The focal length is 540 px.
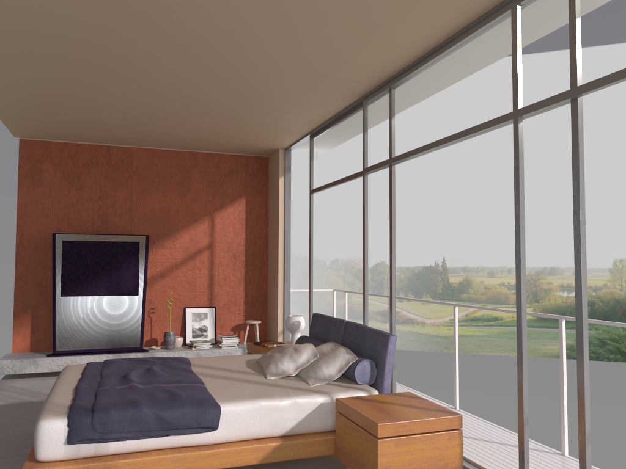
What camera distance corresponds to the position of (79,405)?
333cm

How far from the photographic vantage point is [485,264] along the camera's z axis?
75.6ft

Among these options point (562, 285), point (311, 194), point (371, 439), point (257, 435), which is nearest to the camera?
point (371, 439)

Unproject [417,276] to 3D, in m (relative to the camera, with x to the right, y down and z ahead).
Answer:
(4.61, 1.88, 23.99)

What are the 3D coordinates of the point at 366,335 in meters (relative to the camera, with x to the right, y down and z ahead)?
(0.43, 0.81, 4.33)

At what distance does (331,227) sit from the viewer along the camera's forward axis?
25452 millimetres

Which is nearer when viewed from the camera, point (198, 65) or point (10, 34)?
point (10, 34)

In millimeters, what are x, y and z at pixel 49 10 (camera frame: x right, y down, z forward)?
(-1773, -1506, 3645)

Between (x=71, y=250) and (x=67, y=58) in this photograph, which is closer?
(x=67, y=58)

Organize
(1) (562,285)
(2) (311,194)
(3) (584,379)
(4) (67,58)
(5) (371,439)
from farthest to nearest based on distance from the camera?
(1) (562,285) > (2) (311,194) > (4) (67,58) > (5) (371,439) > (3) (584,379)

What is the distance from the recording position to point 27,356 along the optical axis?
273 inches

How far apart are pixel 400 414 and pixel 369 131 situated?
2271 centimetres

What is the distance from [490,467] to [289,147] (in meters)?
5.22

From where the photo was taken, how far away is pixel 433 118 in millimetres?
24112

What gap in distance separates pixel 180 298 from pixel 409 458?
17.9ft

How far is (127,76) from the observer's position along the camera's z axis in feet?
16.2

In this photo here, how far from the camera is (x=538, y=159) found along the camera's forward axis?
22563mm

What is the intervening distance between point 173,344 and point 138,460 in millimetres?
4392

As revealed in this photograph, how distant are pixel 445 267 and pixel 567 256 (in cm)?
488

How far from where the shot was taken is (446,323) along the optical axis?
23459 millimetres

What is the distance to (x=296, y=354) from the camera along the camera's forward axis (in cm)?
440

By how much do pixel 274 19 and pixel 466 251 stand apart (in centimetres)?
2087

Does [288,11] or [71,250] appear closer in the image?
[288,11]
